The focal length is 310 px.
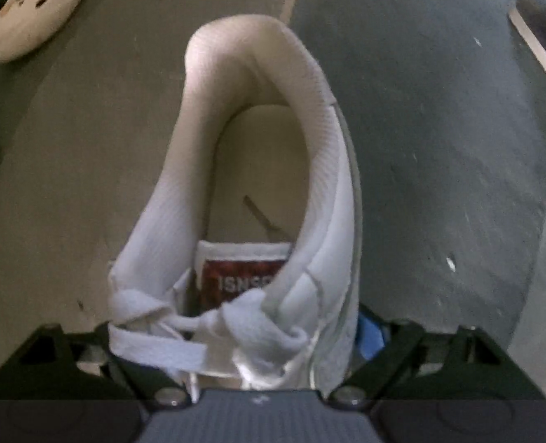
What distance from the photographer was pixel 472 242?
0.572 ft

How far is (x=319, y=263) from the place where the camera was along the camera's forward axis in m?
0.087

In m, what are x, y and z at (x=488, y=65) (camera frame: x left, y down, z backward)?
(-0.186, -0.136, -0.187)

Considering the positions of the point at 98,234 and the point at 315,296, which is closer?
the point at 315,296

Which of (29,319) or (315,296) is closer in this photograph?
(315,296)

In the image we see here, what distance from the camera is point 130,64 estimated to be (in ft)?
0.668

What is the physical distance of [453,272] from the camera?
0.567ft

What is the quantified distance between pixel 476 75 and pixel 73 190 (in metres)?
0.328

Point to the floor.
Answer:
(450, 147)

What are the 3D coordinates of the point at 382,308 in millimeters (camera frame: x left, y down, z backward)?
(-67, 53, -172)

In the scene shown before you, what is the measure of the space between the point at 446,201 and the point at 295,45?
13.8 cm

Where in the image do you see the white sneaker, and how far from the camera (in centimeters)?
[265, 167], 18.6 centimeters

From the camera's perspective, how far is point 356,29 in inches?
7.69

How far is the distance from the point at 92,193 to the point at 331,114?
0.571 feet

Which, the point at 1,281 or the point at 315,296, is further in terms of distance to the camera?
the point at 1,281

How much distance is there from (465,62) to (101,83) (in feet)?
0.978

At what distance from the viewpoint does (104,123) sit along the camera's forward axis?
19.8cm

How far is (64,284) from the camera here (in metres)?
0.184

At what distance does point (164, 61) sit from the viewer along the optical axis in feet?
0.660
